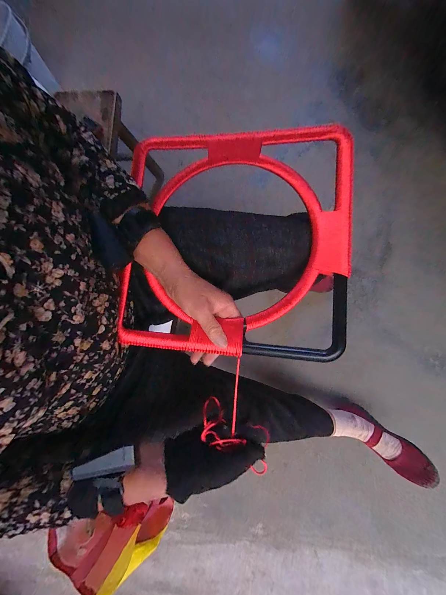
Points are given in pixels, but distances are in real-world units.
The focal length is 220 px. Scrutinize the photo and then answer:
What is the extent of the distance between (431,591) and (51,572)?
1.230 metres

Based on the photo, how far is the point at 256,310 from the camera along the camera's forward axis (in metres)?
0.775

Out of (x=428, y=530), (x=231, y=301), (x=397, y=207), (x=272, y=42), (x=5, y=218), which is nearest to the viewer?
(x=5, y=218)

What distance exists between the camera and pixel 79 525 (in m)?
0.558

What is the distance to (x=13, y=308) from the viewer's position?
177 millimetres

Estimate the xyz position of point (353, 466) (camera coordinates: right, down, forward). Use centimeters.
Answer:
(43.0, 55.3, 71.6)

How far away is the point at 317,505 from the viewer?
72.0cm

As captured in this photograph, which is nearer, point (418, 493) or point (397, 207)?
point (418, 493)

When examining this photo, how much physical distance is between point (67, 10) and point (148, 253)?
1.571 meters

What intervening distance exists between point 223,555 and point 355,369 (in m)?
0.747

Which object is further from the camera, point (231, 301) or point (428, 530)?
point (428, 530)

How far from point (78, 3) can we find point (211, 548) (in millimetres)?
2142

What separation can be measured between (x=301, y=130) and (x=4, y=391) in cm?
45.4

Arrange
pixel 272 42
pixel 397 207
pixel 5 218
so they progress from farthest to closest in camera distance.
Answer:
pixel 272 42 > pixel 397 207 > pixel 5 218

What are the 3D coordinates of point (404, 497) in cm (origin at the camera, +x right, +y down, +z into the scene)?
(57.4, 63.2, 68.9)

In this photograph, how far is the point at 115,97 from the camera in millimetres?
606

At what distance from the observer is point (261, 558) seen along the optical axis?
70.5 cm

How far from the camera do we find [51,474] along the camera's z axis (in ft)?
0.851

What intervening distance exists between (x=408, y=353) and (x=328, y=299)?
328 millimetres

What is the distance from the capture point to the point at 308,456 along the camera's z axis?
2.424 feet

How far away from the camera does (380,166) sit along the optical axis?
1011 millimetres

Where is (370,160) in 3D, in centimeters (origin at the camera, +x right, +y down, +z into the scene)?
(69.7, -64.8, 103.1)

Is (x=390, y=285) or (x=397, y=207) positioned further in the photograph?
(x=397, y=207)
